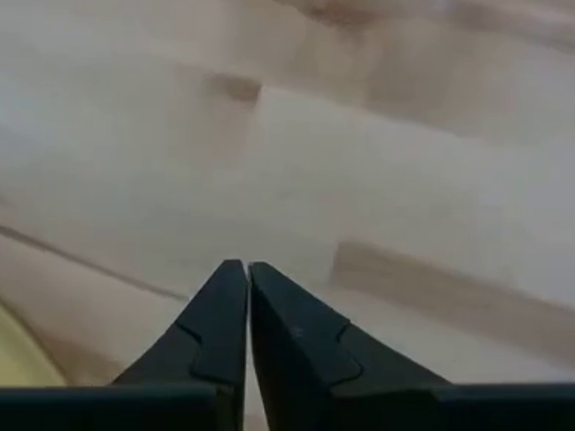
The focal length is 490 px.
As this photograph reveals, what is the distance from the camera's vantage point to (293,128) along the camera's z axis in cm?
20.1

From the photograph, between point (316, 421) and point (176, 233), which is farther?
point (176, 233)

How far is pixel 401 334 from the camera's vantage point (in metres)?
0.209

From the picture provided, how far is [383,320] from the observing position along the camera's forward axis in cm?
20.9

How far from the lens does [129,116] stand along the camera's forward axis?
198 millimetres

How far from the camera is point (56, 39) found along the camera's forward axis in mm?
194

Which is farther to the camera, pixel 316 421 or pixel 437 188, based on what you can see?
pixel 437 188

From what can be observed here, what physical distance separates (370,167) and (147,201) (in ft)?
0.303

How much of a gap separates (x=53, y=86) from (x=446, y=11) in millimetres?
163

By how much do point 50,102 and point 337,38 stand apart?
0.403ft

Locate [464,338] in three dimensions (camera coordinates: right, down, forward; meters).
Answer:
(0.070, 0.049, 0.210)

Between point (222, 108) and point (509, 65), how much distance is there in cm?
11.2

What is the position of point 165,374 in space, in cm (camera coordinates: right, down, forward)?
(-1.5, 2.0, 5.9)

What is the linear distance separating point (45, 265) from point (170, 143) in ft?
0.253

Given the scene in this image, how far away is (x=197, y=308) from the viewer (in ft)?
0.260

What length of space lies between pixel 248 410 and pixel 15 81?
6.81 inches

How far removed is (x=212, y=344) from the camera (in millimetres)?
68

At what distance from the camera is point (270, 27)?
0.647ft

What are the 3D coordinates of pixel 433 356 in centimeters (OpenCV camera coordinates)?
(5.8, 5.7, 21.0)

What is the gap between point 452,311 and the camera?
0.209 metres
